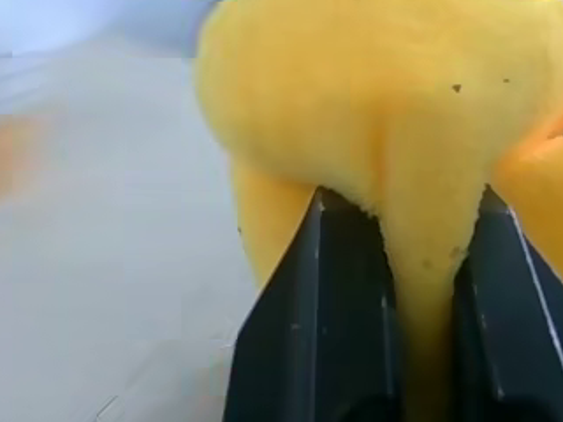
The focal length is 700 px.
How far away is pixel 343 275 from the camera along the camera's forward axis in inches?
2.57

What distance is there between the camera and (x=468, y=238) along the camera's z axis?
2.68 inches

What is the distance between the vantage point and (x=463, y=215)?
0.224 feet

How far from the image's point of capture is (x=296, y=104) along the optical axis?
0.270 ft

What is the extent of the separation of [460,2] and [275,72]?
0.080 feet

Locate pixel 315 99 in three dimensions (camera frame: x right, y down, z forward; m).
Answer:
(0.004, -0.013, 0.080)

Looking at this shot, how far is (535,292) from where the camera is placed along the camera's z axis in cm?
6.4

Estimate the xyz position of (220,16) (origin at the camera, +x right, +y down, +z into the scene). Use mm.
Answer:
(-8, -27, 96)

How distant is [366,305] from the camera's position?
63mm

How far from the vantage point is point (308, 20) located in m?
0.084

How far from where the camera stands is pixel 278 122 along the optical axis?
0.085 metres

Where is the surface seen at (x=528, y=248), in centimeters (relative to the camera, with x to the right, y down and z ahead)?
(2.5, 0.4, 6.8)

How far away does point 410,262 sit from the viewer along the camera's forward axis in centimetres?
6.8

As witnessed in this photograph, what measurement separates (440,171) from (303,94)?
0.068ft
